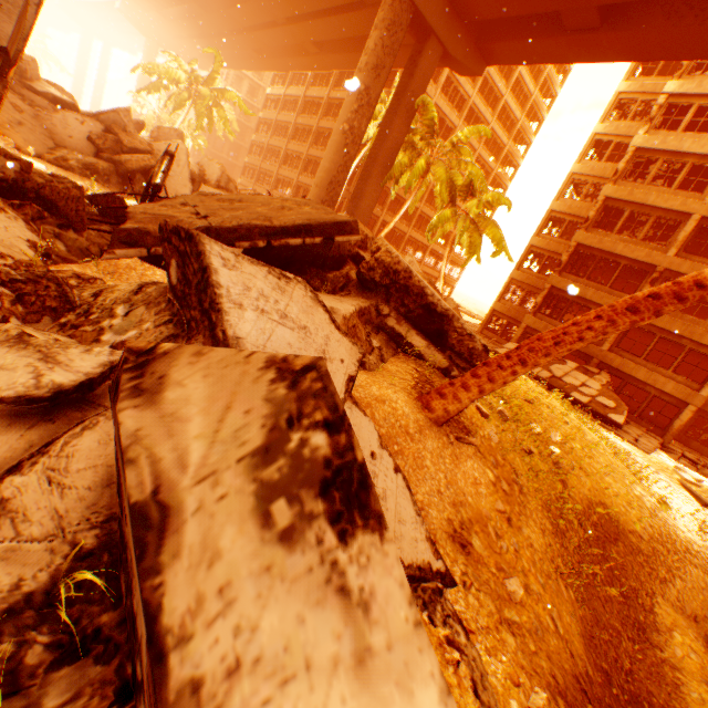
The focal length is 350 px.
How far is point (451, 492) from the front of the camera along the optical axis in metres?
4.48

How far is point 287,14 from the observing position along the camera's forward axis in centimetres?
2753

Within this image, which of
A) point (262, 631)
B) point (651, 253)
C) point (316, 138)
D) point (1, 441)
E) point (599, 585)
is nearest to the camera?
point (262, 631)

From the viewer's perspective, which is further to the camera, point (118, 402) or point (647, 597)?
point (647, 597)

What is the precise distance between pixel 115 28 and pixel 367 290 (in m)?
76.9

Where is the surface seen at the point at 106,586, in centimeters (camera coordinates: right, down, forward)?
(-100, 94, 143)

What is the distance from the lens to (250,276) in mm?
2746

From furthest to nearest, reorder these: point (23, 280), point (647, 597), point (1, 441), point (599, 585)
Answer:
point (647, 597), point (599, 585), point (23, 280), point (1, 441)

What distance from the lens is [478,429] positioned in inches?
243

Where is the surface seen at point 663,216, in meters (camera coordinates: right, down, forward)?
(17.67, -7.87, 20.23)

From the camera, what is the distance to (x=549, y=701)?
10.9ft

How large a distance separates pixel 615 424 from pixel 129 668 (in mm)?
21167

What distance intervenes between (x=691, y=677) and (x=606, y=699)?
13.0ft

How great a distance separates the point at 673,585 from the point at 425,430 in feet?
29.9

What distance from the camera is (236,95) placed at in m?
31.5

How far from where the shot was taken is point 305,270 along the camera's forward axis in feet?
25.2

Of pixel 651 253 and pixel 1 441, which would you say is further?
pixel 651 253

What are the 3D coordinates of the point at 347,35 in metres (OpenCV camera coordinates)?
(-0.45, -23.75, 26.44)

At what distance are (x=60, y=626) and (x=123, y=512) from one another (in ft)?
1.39

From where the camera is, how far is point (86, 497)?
62.8 inches

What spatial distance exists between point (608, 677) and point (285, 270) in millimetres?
8941

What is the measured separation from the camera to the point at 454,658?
94.5 inches

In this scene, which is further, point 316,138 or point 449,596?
point 316,138
